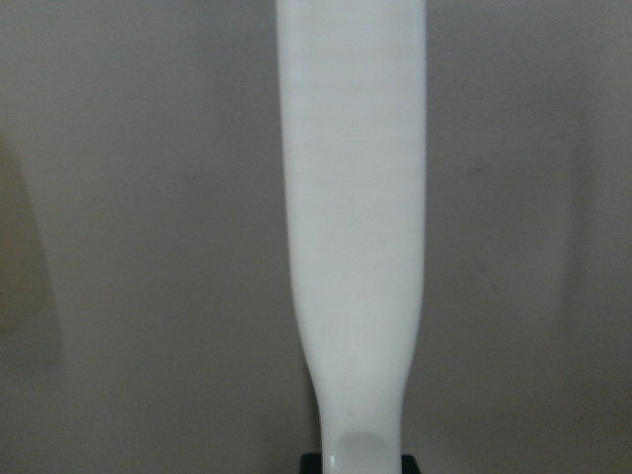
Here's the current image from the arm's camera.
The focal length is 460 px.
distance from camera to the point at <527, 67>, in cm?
24.9 centimeters.
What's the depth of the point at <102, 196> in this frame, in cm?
Approximately 29.4 centimeters.
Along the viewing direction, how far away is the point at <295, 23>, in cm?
Depth: 11.6 centimeters.
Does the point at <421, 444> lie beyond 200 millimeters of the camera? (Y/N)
Y
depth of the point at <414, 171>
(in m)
It's 0.118 meters away.
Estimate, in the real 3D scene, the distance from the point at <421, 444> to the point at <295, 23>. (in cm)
Somewhere around 26.4 centimeters.
